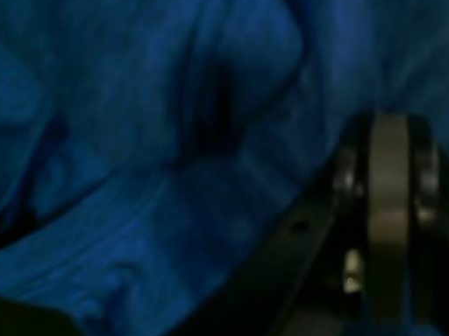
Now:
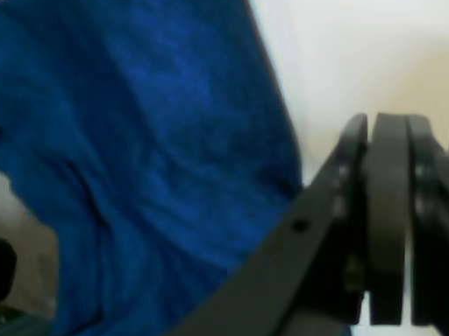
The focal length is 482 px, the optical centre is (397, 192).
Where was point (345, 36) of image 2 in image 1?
out of view
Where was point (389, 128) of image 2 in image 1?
moved
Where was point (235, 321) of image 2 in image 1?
on the gripper
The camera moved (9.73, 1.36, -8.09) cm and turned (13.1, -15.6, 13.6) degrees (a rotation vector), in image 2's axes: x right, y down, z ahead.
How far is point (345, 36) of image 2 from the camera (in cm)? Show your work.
Match in image 1: out of view, so can't triangulate
Estimated depth ≈ 17.9 cm
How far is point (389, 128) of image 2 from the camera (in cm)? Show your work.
Match in image 1: it moved, so can't triangulate
Estimated depth ≈ 11.4 cm
